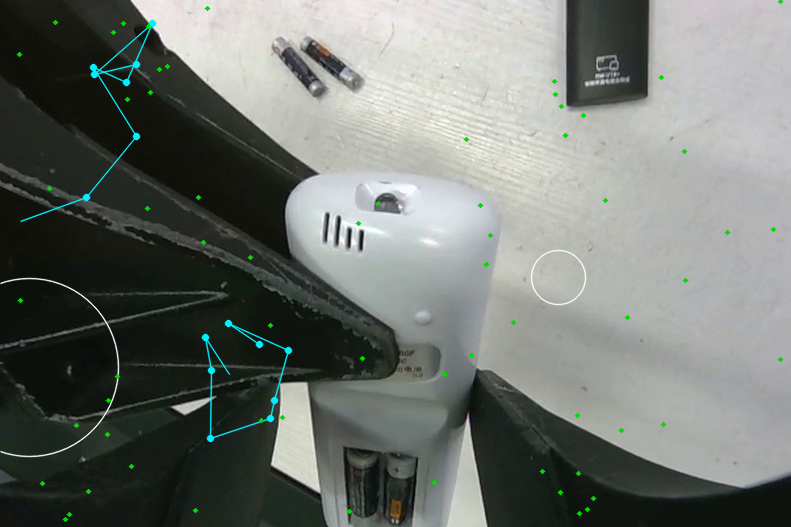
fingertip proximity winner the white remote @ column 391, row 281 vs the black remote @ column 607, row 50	white remote
